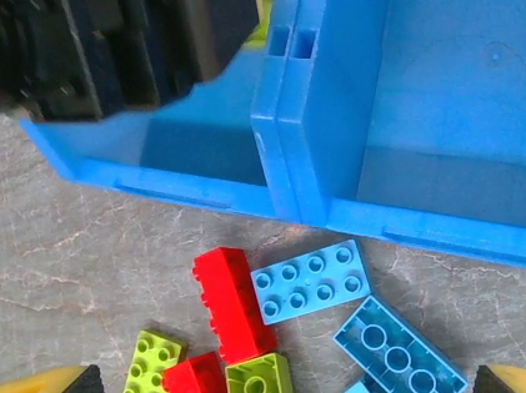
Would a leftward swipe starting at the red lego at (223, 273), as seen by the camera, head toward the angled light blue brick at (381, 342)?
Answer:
no
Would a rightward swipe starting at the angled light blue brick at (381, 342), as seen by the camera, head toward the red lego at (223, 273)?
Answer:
no
